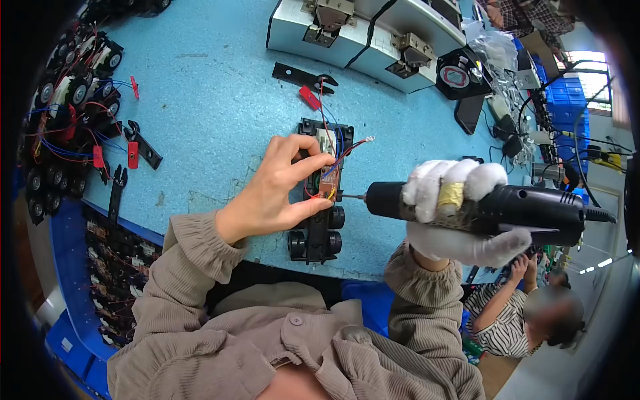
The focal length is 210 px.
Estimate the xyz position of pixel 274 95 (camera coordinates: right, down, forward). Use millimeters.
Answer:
(-73, -150, 250)

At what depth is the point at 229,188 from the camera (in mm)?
252

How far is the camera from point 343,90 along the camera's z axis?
280 millimetres

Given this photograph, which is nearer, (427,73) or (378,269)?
(427,73)

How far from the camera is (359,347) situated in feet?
0.565

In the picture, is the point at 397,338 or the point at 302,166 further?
the point at 397,338

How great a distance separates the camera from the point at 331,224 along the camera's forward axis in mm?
280

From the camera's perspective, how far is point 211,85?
0.216m

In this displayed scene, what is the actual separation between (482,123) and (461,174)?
1.544 feet

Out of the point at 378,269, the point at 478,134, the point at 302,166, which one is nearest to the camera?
the point at 302,166

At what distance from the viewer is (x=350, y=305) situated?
38.9cm

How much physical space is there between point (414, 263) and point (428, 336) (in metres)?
0.102

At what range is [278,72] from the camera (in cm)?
23.8

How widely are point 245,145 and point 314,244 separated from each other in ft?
0.539

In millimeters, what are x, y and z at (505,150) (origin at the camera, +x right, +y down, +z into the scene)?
(569, -171, 456)

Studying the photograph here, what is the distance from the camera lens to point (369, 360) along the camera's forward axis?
0.156 meters

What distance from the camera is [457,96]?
33.0cm

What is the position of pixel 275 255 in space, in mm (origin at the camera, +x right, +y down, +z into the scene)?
(-75, 75, 287)

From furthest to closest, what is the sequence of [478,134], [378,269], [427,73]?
1. [478,134]
2. [378,269]
3. [427,73]

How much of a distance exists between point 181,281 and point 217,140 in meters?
0.191

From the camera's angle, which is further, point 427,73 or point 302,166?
point 427,73

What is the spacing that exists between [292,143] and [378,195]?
105mm

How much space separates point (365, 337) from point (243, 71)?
377mm
